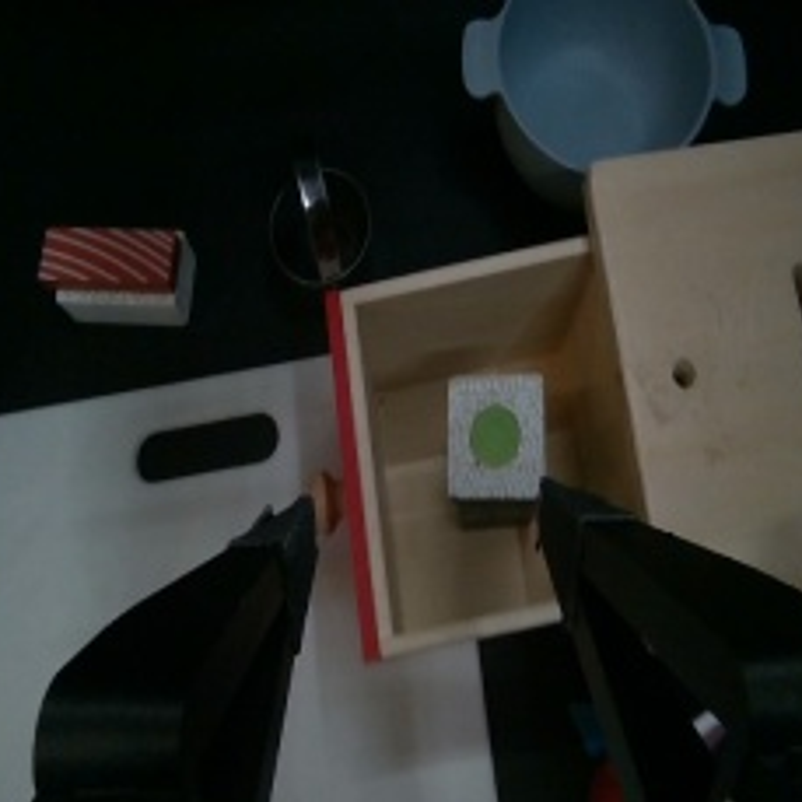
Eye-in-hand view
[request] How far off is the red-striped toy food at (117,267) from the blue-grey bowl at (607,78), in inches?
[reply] 12.1 in.
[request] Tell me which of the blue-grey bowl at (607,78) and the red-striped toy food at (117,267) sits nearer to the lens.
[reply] The red-striped toy food.
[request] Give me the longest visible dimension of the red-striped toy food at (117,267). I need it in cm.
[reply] 8.0 cm.
